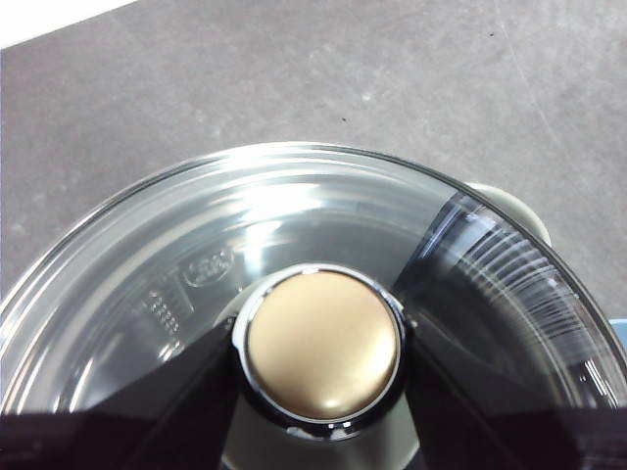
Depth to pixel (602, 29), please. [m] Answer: ~0.528 metres.
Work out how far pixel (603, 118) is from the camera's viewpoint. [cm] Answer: ~45.1 centimetres.
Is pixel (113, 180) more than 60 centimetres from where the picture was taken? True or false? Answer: False.
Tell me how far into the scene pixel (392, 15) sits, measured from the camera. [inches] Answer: ~20.9 inches.
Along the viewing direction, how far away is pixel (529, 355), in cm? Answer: ~16.4 centimetres.
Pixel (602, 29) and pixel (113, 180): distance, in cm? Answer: ~56.9 centimetres.
